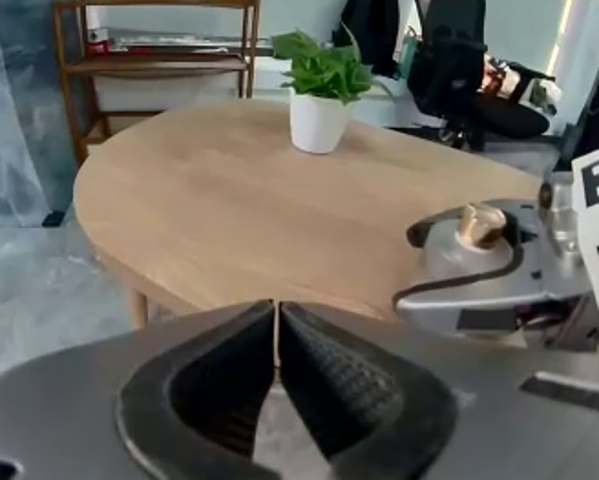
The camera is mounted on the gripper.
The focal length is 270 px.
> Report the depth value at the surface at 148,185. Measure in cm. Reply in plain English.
Roughly 31.5cm.
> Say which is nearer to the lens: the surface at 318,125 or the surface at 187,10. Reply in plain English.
The surface at 318,125, it seems.
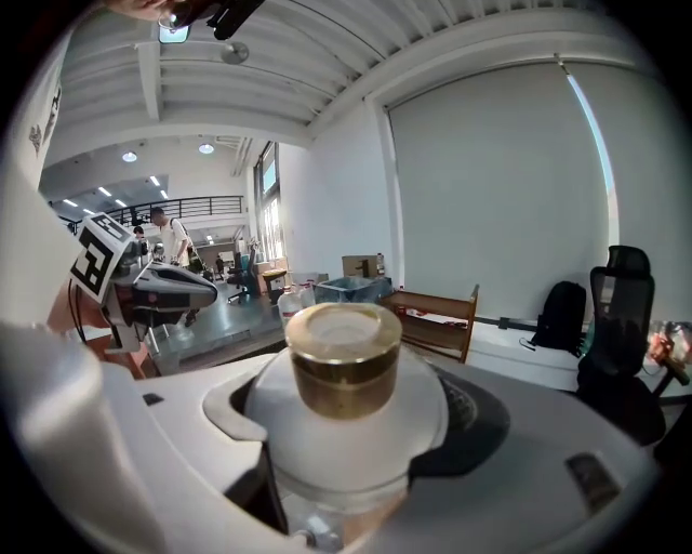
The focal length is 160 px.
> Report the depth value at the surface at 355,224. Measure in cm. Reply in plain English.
Roughly 175.8cm.
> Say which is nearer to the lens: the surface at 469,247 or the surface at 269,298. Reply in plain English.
The surface at 469,247, it seems.
